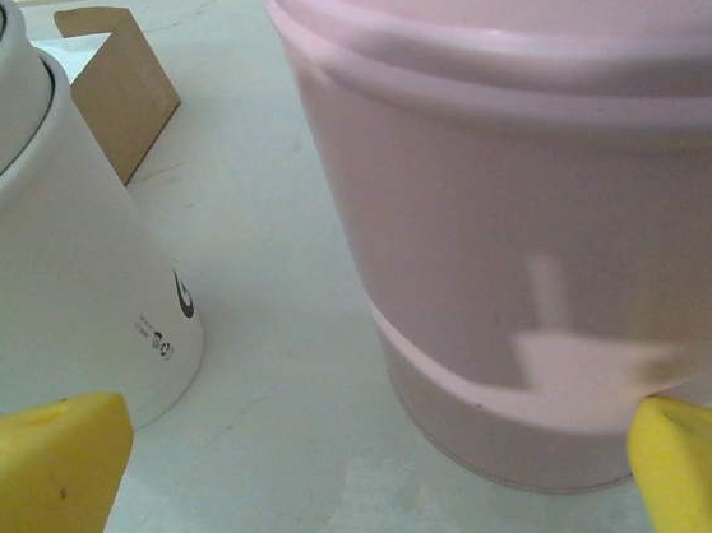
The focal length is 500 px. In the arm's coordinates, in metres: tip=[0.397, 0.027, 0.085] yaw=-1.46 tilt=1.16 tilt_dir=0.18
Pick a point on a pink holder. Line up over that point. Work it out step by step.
Pink holder: pixel (540, 254)
Where the gripper would land: (414, 505)
Gap right in the image ≈ 0.024 m
Gap up in the image ≈ 0.000 m
Image right, in the arm's axes = (cos(yaw), sin(yaw)) = (cos(-1.46), sin(-1.46)) = (0.111, -0.994)
Image up, in the arm's axes = (-sin(yaw), cos(yaw)) = (0.994, 0.111)
Move = gap right × image right + gap up × image up = 0.024 × (0.111, -0.994) + 0.000 × (0.994, 0.111) = (0.003, -0.024) m
New position = tip + move = (0.397, 0.027) + (0.003, -0.024) = (0.400, 0.003) m
Length of the move = √(0.003² + (-0.024)²) = 0.024 m
Lined up before the move (within 0.02 m)? 0.024 ≥ 0.02, so no
